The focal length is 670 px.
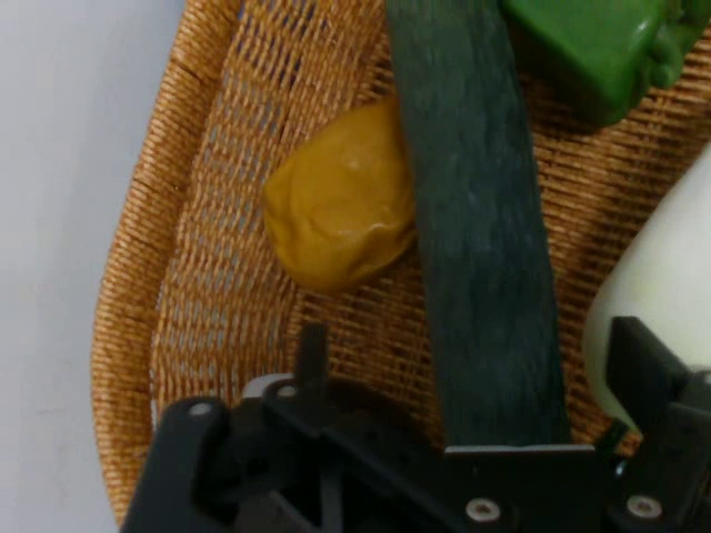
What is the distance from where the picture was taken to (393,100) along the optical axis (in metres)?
0.23

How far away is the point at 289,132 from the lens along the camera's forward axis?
279 millimetres

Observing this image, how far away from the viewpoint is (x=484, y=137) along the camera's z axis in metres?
0.19

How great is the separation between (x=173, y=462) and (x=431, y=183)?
110mm

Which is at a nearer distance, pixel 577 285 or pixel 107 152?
pixel 577 285

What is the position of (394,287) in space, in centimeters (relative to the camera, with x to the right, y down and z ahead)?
(1.6, 0.9, 27.9)

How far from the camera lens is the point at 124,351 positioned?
254 mm

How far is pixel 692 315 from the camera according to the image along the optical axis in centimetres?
19.7

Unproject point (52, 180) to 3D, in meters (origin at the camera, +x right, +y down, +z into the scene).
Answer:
(-0.150, -0.042, 0.334)

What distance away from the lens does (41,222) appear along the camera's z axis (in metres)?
0.34

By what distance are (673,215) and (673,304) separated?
0.090 ft

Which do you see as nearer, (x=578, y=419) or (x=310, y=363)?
(x=310, y=363)

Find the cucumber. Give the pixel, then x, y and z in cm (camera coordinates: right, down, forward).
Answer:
(471,222), at (3.2, -1.2, 18.6)

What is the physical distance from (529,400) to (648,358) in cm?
3.5

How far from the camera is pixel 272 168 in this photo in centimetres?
28.0

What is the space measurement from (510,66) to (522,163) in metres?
0.03

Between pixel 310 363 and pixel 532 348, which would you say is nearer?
pixel 310 363

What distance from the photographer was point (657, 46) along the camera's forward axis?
212mm
